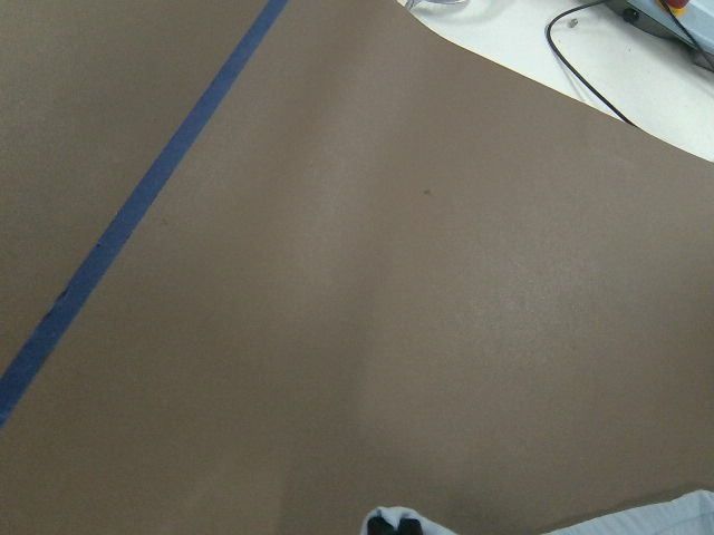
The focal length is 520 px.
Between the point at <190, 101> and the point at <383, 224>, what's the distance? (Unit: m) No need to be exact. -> The point at <190, 101> and the point at <383, 224> sit about 0.11m from each other.
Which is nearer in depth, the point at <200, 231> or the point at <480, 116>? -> Weighing the point at <200, 231> against the point at <480, 116> for camera distance, the nearer is the point at <200, 231>.
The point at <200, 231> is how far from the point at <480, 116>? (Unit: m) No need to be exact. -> Measured in 3D, the distance from the point at <480, 116> to the point at <200, 231> is 0.18m.
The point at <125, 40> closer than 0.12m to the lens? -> No.
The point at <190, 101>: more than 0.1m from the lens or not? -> Yes.
